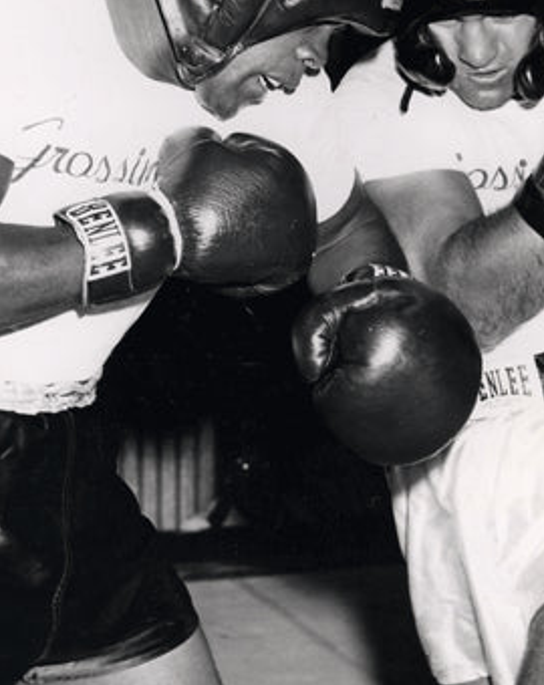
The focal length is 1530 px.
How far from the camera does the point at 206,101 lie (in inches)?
85.6

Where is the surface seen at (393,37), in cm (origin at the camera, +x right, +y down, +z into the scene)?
(19, -47, 236)

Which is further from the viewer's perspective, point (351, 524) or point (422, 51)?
point (351, 524)

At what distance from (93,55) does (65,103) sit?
8 centimetres

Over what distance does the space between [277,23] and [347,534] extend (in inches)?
96.8

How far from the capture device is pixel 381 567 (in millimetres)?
4255

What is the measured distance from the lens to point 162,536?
404 cm

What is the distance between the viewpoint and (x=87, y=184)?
6.76 ft

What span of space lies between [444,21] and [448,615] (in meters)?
0.90

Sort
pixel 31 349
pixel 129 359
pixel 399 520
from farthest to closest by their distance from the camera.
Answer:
1. pixel 129 359
2. pixel 399 520
3. pixel 31 349

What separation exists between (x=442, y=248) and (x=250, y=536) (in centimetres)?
200

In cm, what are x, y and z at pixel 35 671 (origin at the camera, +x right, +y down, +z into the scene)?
(-32, 45, 209)

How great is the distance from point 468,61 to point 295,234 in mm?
465

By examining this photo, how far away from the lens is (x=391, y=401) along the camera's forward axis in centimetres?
211

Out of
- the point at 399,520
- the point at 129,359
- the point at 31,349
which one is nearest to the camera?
the point at 31,349

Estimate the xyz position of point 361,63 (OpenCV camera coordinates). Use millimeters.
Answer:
(145, -452, 2475)

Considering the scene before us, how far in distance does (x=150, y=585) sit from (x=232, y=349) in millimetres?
1871

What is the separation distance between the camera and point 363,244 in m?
2.32

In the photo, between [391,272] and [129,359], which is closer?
[391,272]

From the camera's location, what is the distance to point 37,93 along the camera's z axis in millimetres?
2008

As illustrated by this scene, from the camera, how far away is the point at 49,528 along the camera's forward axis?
2.06 metres

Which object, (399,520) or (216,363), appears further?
(216,363)

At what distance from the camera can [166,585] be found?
7.10 feet
